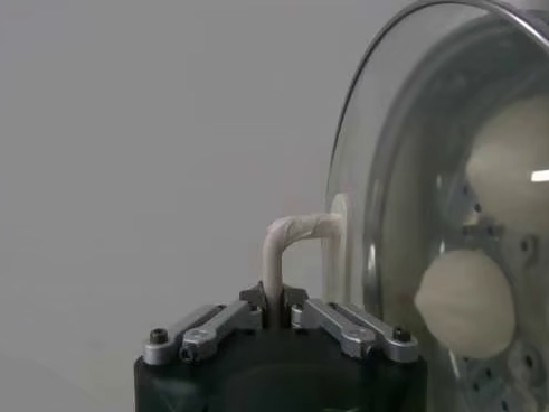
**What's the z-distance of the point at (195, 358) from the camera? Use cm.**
The camera is 14.8 centimetres from the point at (195, 358).

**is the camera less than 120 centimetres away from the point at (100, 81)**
yes

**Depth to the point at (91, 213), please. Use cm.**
The depth is 48.3 centimetres.

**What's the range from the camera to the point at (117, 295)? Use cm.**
Around 47.1 centimetres.

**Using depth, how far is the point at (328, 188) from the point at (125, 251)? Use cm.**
Close to 28.6 centimetres.

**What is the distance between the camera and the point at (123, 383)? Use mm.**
It's about 456 millimetres away.

